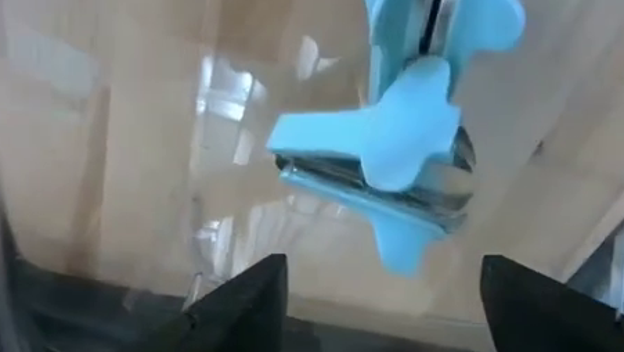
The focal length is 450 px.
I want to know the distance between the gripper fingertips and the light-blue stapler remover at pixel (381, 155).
Estimated at 3.2 cm.
